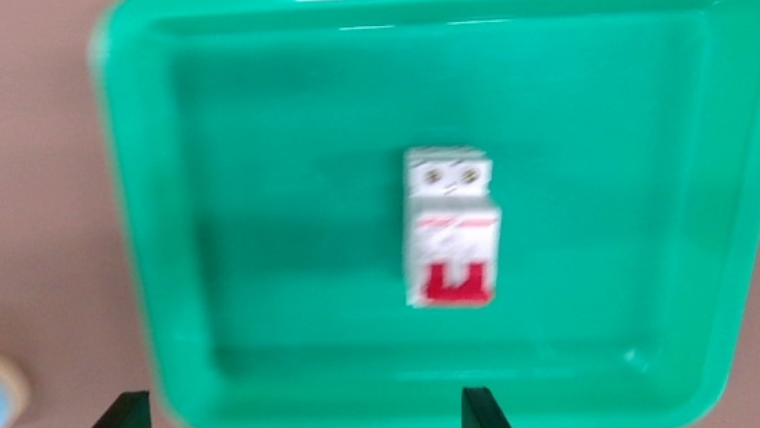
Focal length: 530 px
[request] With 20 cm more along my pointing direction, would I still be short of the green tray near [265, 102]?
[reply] no
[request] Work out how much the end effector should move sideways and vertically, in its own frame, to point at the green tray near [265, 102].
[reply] left by 0.029 m; up by 0.100 m
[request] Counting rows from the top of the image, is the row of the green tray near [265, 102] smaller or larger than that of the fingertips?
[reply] smaller
